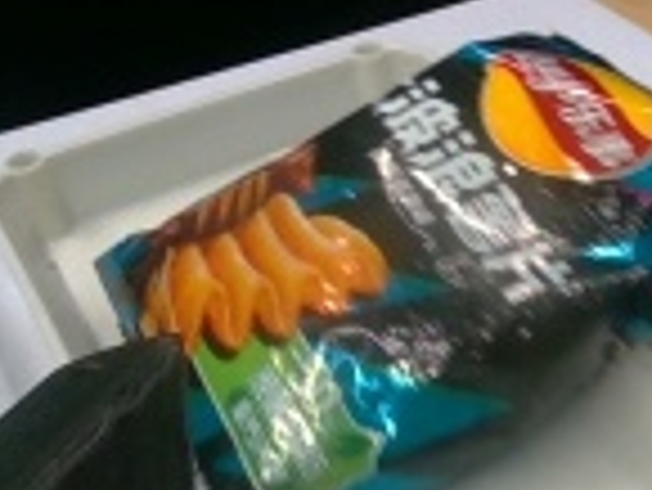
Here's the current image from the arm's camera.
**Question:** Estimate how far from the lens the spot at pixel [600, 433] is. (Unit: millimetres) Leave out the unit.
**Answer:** 319

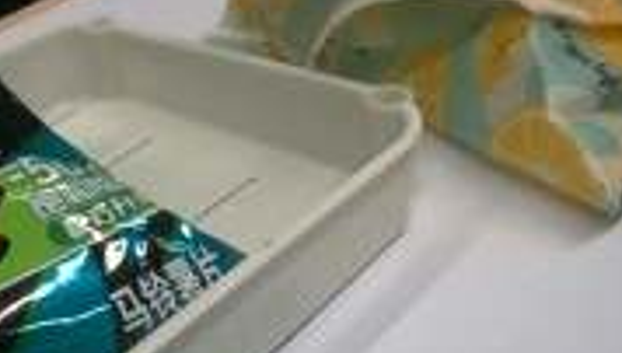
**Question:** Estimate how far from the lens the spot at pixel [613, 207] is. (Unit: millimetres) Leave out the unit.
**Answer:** 245

